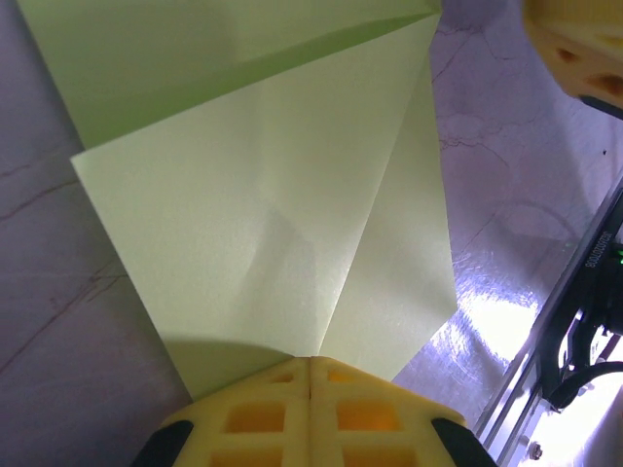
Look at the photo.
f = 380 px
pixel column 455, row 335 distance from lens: 14.8cm
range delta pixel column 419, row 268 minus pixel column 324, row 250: 3.2cm
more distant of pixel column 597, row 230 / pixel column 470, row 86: Pixel column 597, row 230
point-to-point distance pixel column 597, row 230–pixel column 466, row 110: 22.5cm
